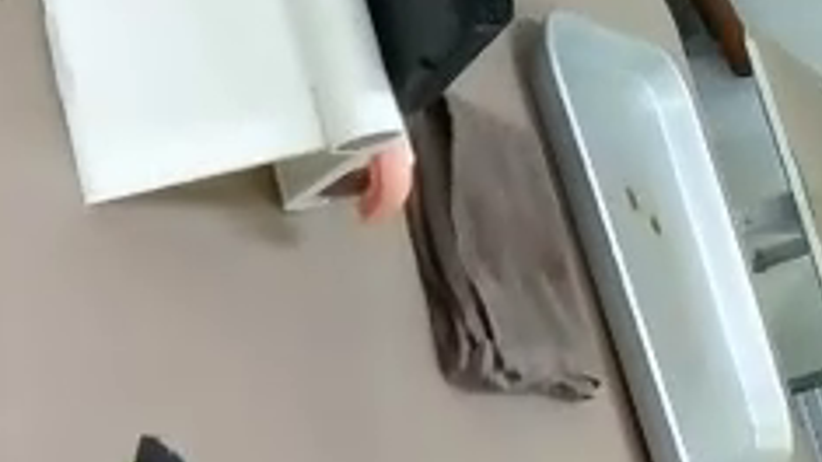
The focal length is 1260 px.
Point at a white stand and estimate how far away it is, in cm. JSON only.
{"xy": [215, 43], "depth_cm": 43.4}
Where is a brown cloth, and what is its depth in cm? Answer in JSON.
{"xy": [494, 243], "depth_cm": 68.3}
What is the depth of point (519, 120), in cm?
79.5
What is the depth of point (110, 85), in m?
0.422
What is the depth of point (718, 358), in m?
1.019
